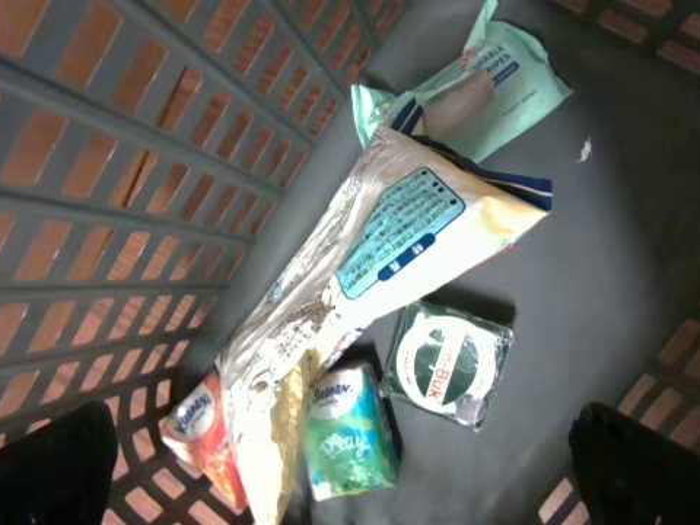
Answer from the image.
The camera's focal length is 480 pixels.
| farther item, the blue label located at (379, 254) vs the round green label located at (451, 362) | round green label |
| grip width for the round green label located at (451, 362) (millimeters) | 64 |
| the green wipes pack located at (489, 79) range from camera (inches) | 11 |
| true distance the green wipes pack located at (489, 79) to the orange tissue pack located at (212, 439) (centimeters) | 28 |
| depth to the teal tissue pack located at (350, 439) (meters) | 0.28 |
